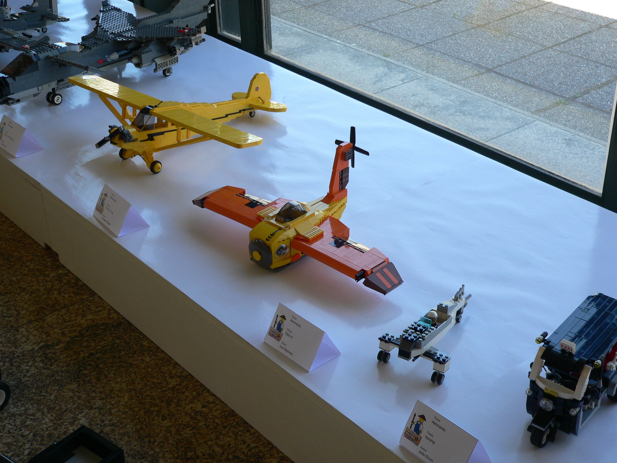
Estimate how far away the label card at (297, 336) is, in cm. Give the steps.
Edges: (276, 311), (339, 354)
True size ≈ 10.4 cm
Size in pixels = √((339 - 276)² + (354 - 311)²) = 76 px
Focal length ≈ 940 px
Distance from the camera = focal length × true size / size in pixels = 940 × 10.4 / 76 = 128.6 cm
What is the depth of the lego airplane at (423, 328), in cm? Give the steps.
Edges: (469, 294), (434, 382)
True size ≈ 12.8 cm
Size in pixels = √((469 - 434)² + (382 - 294)²) = 95 px
Distance from the camera = focal length × true size / size in pixels = 940 × 12.8 / 95 = 126.7 cm
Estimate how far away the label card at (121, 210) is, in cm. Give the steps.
Edges: (103, 187), (148, 227)
True size ≈ 10.0 cm
Size in pixels = √((148 - 103)² + (227 - 187)²) = 60 px
Distance from the camera = focal length × true size / size in pixels = 940 × 10.0 / 60 = 156.7 cm
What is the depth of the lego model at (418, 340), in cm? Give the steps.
Edges: (469, 294), (434, 382)
True size ≈ 12.8 cm
Size in pixels = √((469 - 434)² + (382 - 294)²) = 95 px
Distance from the camera = focal length × true size / size in pixels = 940 × 12.8 / 95 = 126.7 cm
